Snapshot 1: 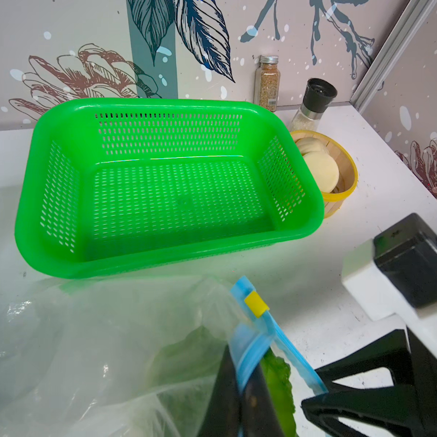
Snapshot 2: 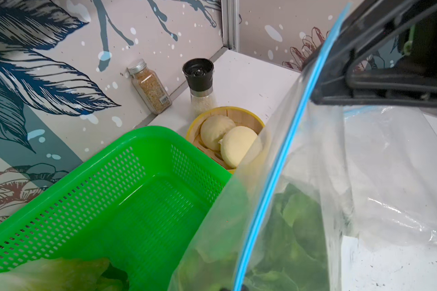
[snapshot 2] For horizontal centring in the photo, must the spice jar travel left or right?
Right
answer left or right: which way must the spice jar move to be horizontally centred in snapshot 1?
Left
